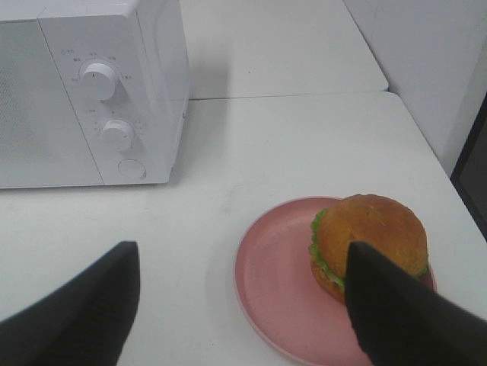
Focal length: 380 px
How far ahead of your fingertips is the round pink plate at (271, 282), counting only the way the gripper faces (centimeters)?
25 cm
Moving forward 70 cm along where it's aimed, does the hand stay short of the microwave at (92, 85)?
no
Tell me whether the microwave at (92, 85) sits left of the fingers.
yes
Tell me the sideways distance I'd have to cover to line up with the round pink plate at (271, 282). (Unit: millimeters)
right 36 mm
